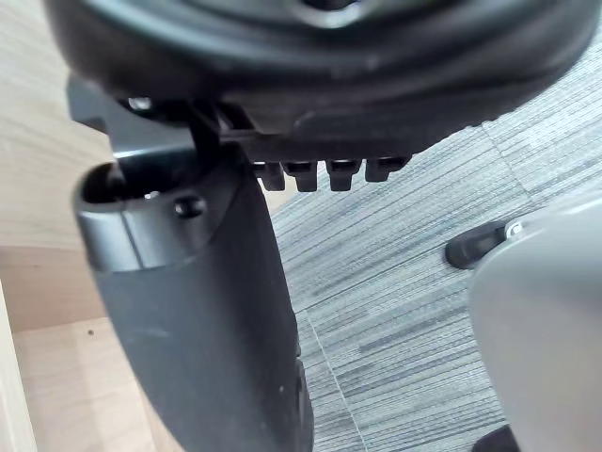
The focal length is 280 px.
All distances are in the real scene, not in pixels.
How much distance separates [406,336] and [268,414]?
556 millimetres

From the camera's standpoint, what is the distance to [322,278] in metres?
0.634

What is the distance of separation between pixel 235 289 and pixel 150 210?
0.023 m

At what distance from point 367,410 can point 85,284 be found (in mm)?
573

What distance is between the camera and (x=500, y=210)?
1.717 feet

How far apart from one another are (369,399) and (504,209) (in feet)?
1.486

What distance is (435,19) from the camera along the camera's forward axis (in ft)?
0.130

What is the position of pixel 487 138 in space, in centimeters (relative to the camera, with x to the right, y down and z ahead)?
(34.4, -17.4, 54.2)

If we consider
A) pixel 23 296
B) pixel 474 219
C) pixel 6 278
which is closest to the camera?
pixel 6 278

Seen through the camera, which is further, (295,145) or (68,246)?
(68,246)

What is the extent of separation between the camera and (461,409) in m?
0.518

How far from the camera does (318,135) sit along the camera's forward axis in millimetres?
61

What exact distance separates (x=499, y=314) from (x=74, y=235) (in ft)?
1.490

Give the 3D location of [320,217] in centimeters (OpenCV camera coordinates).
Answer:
(3.0, -3.0, 64.9)

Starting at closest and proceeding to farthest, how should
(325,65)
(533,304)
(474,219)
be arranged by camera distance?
(325,65) → (533,304) → (474,219)

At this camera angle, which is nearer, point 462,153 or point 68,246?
point 68,246

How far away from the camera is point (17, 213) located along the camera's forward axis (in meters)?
0.283

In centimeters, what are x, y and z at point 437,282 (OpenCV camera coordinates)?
(25.3, 10.3, 55.1)

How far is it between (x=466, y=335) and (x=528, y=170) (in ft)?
1.053

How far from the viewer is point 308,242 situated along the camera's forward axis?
0.653m

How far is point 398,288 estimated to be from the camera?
575 millimetres

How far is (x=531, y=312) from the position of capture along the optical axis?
153 millimetres

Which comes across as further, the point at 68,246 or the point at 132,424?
the point at 132,424
